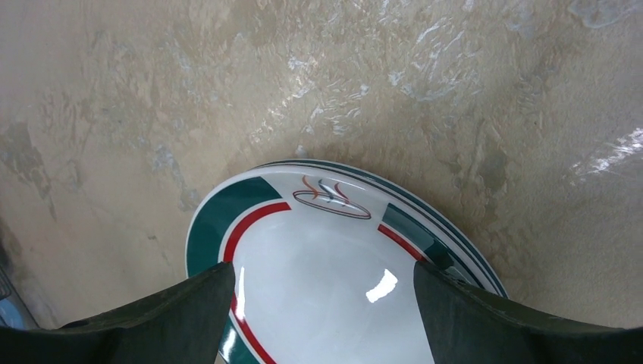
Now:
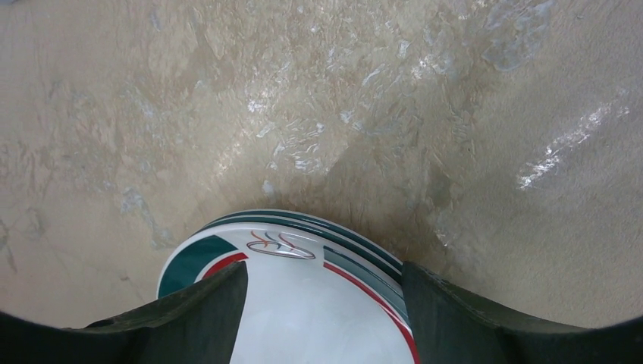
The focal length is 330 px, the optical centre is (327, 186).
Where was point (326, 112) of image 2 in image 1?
[373, 72]
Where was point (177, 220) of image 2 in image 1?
[206, 182]
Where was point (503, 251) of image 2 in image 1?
[561, 244]
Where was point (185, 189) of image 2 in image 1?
[216, 150]
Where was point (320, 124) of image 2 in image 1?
[364, 86]
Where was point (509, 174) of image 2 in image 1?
[581, 155]
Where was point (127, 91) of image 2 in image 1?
[166, 43]
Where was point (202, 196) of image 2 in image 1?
[232, 159]
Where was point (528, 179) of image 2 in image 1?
[605, 162]
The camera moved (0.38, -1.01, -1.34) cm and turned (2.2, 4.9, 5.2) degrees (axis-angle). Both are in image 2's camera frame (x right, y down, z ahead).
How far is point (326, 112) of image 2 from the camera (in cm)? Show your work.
Match in image 1: (373, 72)
Lens distortion: small
Without the rotation = (373, 72) rotated by (-2.2, -4.9, -5.2) degrees = (334, 84)
Shift in y = 84 - 112 = -28 px
Pixels from centre = 84 - 186 = -102 px
Depth = (focal length · move down - pixels from centre · move ahead) / shift = (330 · (-1.01) - (-102) · (-1.34)) / (-28) = (-333.3 - 136.68) / (-28) = -469.98 / (-28) = 16.8 cm
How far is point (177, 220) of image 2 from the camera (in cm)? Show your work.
Match in image 1: (206, 182)
Lens distortion: small
Without the rotation = (206, 182) rotated by (-2.2, -4.9, -5.2) degrees = (173, 207)
Shift in y = 207 - 220 = -13 px
Pixels from centre = 207 - 186 = 21 px
Depth = (focal length · move down - pixels from centre · move ahead) / shift = (330 · (-1.01) - 21 · (-1.34)) / (-13) = (-333.3 - (-28.14)) / (-13) = -305.16 / (-13) = 23.5 cm
